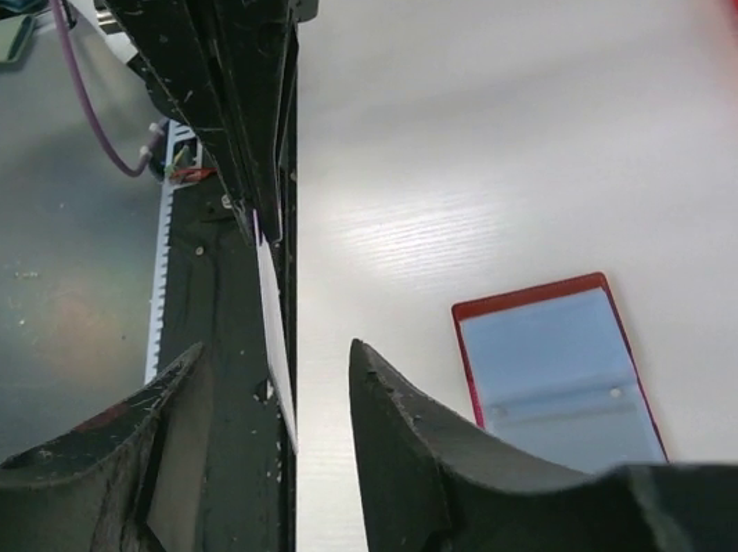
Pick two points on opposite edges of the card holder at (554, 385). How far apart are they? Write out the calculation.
True span ≈ 10.2 cm
Edges: (473, 402), (634, 366)
Span in pixels = √((634 − 473)² + (402 − 366)²) = 165 px
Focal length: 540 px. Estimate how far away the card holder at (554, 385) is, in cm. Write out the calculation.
Depth = focal length × true span ÷ span in pixels = 540 × 10.2 ÷ 165 = 33.4 cm
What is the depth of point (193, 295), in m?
0.487
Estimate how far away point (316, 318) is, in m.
0.440
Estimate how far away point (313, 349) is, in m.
0.432
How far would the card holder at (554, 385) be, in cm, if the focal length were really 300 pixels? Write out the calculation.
Depth = focal length × true span ÷ span in pixels = 300 × 10.2 ÷ 165 = 18.5 cm
